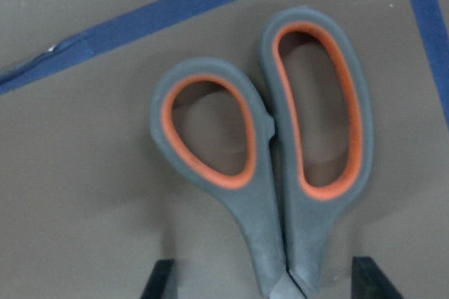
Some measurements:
- What's the sideways correction so the jaws line up with the scissors? Report lengths in m.
= 0.008 right
- If the end effector should aim straight at the handle at column 313, row 206, what in-plane move is needed? Report lengths in m.
= 0.017 right, 0.034 up
